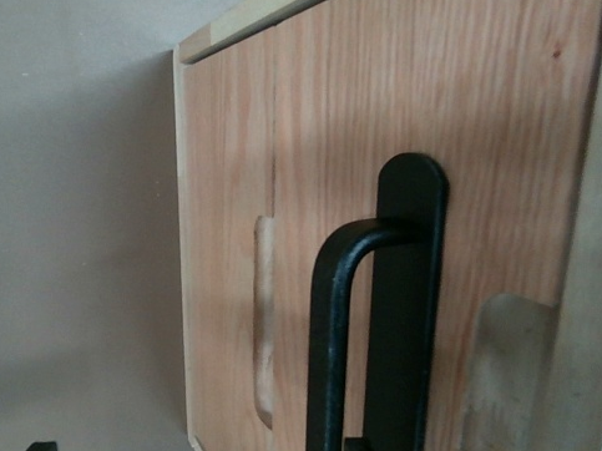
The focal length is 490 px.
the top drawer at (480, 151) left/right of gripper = right
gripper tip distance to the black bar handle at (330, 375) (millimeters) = 48
